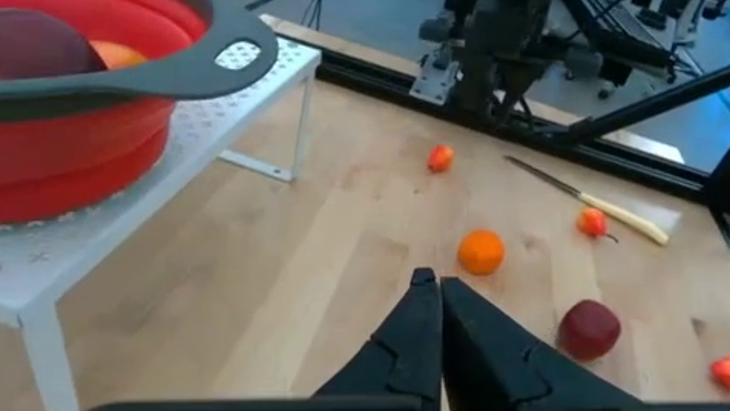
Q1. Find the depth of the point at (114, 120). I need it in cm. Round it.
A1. ~18 cm

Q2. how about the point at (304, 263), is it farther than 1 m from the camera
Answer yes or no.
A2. No

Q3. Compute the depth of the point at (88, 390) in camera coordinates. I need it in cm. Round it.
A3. ~30 cm

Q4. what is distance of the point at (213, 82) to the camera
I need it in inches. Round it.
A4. ~7 in

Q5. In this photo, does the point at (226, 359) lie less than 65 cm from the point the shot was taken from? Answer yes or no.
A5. Yes

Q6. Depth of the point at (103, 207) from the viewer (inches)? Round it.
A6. ~9 in

